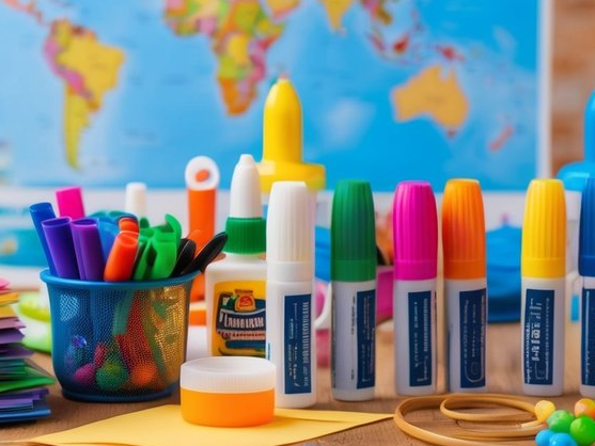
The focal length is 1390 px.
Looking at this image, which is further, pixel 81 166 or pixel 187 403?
pixel 81 166

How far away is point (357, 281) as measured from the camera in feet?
3.33

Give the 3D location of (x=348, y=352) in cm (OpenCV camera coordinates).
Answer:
(4, 10, 103)

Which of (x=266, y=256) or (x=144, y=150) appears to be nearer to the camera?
(x=266, y=256)

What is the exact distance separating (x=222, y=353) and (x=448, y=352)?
0.17 meters

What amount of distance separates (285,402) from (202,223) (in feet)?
0.92

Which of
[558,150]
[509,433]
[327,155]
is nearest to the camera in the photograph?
[509,433]

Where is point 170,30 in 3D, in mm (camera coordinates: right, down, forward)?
(-167, -254, 1847)

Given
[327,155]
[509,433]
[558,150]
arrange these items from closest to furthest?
1. [509,433]
2. [327,155]
3. [558,150]

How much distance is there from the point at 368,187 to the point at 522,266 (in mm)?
133

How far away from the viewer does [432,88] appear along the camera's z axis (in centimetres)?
182

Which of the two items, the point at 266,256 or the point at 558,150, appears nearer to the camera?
the point at 266,256

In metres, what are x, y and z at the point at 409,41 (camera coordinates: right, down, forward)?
(0.15, -0.24, 1.83)

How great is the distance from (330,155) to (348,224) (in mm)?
828

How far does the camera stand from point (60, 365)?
1046 mm

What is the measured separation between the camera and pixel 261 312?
1029 millimetres

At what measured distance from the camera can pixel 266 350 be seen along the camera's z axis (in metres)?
1.03

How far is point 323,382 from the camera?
3.60 feet

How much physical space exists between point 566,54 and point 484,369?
221cm

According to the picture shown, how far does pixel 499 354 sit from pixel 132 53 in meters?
0.83

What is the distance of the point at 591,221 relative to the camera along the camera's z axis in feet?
3.32

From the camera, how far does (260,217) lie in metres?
1.05

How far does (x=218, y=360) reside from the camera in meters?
1.00
